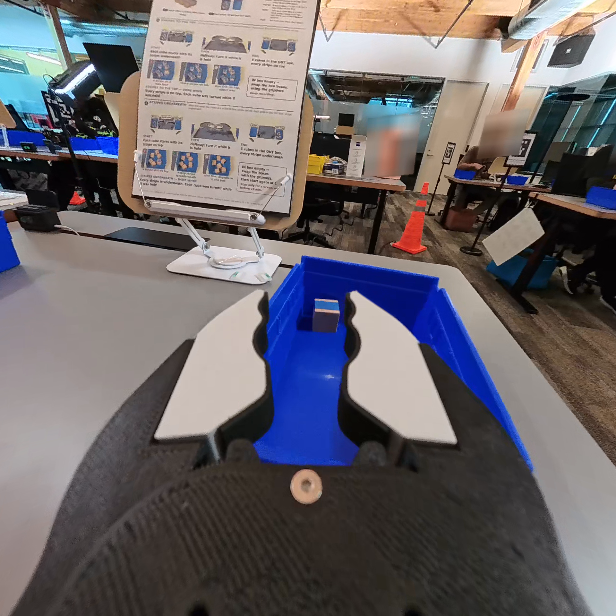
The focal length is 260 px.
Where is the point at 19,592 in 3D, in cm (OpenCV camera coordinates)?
(-18.4, 18.1, 16.5)

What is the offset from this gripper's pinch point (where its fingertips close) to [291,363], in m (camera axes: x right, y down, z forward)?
(-0.022, 0.083, 0.207)

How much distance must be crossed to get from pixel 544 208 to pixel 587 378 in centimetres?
134.6

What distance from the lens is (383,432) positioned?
66 millimetres

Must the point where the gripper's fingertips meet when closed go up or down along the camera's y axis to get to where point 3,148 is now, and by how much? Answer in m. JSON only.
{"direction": "up", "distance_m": 1.142}

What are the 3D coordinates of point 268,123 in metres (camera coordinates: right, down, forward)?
(-0.067, -0.307, 0.431)

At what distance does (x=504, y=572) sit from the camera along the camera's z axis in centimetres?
4.1

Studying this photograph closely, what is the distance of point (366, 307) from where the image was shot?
0.115 metres

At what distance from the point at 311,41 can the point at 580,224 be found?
7.532 feet

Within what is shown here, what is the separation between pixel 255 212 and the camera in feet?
1.481

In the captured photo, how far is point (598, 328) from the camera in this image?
185.9 cm

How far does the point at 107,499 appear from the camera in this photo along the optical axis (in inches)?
2.02

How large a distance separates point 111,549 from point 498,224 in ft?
17.073

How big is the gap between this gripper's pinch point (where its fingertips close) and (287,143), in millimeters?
393

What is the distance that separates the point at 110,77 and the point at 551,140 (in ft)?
21.558

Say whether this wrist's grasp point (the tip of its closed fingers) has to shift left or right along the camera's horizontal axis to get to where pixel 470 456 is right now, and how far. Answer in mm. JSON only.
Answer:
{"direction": "right", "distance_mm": 38}

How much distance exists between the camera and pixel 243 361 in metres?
0.085

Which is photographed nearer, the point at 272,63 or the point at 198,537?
the point at 198,537

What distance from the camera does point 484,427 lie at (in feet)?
0.218

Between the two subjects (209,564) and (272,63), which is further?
(272,63)

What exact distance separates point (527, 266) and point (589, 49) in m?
6.245

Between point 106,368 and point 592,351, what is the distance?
2.415 m

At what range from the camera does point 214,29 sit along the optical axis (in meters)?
0.437

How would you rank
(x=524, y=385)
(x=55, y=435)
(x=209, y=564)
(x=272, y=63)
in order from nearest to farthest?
1. (x=209, y=564)
2. (x=55, y=435)
3. (x=524, y=385)
4. (x=272, y=63)

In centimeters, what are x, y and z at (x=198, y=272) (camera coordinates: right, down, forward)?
(-23.2, -7.5, 54.8)

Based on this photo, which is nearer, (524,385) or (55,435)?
(55,435)

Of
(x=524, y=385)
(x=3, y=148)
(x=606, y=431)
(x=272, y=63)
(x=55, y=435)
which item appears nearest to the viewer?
(x=55, y=435)
